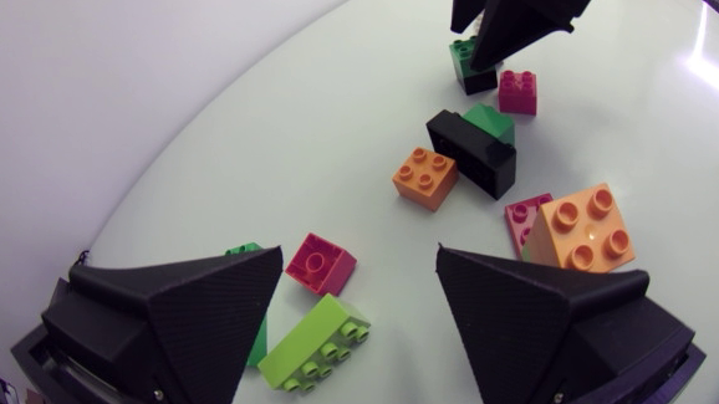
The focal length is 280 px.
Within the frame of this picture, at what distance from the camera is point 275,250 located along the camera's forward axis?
111mm

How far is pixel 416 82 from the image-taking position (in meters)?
0.26

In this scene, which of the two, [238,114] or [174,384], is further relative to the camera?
[238,114]

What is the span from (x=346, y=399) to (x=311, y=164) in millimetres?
196

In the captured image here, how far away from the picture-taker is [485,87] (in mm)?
216

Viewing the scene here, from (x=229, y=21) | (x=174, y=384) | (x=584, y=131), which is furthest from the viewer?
(x=229, y=21)

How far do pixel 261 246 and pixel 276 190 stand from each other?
2.25 inches

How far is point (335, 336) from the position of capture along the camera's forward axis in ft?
0.44

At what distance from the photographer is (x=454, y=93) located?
232mm

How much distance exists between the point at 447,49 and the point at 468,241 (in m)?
0.23

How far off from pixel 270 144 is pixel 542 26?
0.29 metres

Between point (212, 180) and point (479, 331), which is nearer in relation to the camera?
point (479, 331)

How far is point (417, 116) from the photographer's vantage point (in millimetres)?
235

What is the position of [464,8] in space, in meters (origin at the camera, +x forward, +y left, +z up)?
(0.192, -0.093, 0.167)

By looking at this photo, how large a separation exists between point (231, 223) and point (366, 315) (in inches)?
6.66

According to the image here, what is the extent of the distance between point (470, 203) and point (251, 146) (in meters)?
0.26

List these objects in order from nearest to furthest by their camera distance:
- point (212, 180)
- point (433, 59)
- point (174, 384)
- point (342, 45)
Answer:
point (174, 384) < point (433, 59) < point (212, 180) < point (342, 45)

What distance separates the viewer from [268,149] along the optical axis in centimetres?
30.3

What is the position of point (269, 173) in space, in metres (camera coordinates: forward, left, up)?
(0.277, 0.092, 0.028)

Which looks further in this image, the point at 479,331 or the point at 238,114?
the point at 238,114

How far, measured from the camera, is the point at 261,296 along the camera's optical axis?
96mm

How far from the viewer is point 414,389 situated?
0.13 meters

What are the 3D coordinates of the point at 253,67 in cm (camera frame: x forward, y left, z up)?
(50.0, 21.8, 27.0)
